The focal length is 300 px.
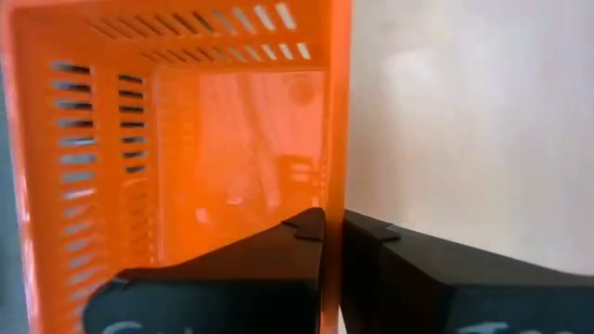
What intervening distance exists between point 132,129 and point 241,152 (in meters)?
0.068

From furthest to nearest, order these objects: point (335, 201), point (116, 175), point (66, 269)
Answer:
point (116, 175) → point (66, 269) → point (335, 201)

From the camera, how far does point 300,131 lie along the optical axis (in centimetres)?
18.4

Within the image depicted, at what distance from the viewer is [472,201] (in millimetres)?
177

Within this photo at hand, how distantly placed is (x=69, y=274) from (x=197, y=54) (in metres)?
0.134

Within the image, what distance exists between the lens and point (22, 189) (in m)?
0.130

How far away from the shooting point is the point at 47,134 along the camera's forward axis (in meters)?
0.139

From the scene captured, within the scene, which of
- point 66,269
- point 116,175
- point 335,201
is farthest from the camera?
point 116,175

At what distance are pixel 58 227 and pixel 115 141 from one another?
0.054m

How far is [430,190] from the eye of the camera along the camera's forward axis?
18.4 centimetres

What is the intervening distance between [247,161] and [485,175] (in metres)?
0.143

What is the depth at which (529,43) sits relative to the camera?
161mm

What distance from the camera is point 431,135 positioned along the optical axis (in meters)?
0.182

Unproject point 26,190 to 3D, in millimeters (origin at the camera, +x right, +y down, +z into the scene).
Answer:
(-120, 9, 131)

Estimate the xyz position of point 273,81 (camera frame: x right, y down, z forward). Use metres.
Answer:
(-0.016, -0.054, 0.184)

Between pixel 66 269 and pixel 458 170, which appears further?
pixel 458 170

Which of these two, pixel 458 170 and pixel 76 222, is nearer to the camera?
pixel 76 222

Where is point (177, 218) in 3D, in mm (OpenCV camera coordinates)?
(-83, 34, 204)

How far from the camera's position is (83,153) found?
0.155 metres

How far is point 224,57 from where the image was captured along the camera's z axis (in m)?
0.174

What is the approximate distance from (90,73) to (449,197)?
21.5 centimetres

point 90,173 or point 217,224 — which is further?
point 217,224
